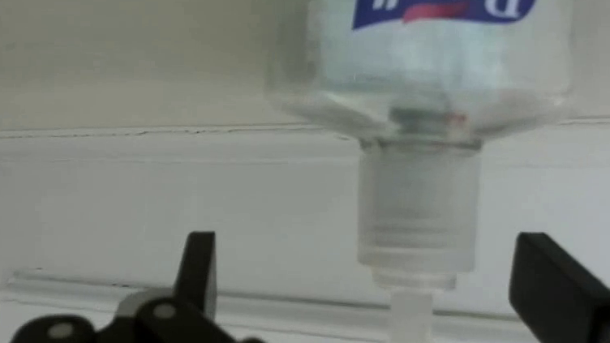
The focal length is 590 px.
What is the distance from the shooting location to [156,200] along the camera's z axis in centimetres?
25.6

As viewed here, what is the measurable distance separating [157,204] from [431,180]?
157 mm

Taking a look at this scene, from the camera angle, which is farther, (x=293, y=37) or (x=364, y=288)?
(x=364, y=288)

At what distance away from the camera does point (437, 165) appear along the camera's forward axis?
0.422 ft

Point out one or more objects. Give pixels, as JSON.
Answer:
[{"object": "clear Purell hand sanitizer bottle", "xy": [453, 58]}]

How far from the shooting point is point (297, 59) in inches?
4.99

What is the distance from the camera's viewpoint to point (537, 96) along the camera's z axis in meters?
0.13

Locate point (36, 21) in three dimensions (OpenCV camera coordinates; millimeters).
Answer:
(-117, -66, 252)

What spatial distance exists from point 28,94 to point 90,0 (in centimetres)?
5.2

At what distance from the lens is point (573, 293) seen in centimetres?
13.3

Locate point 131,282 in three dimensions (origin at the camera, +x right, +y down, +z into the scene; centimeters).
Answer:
(-7.8, 5.0, 26.0)

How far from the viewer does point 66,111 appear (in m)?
0.26

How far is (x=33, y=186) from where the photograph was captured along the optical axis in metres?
0.28

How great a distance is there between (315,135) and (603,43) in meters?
0.10

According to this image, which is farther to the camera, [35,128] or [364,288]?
[35,128]

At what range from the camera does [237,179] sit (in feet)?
0.80

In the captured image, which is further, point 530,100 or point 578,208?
point 578,208

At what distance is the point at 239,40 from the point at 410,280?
131 mm
